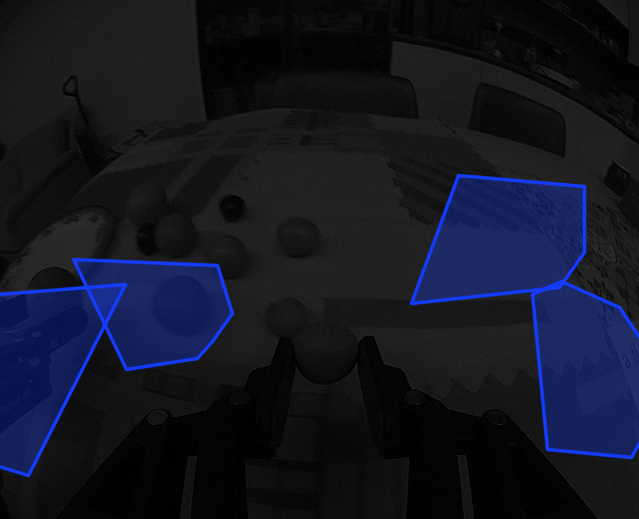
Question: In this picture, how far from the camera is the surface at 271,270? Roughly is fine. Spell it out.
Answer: two hundred eighteen millimetres

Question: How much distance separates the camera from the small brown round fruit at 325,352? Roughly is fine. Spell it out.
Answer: ninety-nine millimetres

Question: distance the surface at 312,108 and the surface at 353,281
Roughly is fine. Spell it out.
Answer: five hundred sixty-eight millimetres

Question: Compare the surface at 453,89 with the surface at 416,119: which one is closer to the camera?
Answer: the surface at 416,119

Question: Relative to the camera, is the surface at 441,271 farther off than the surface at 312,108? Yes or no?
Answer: no

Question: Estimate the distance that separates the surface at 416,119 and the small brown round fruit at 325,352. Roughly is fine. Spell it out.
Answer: six hundred fifty-four millimetres

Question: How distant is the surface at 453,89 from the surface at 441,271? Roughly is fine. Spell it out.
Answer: one thousand seventy-five millimetres

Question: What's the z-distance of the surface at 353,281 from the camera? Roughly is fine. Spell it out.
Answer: two hundred nine millimetres

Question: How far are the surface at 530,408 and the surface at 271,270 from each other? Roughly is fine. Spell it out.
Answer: two hundred seventeen millimetres

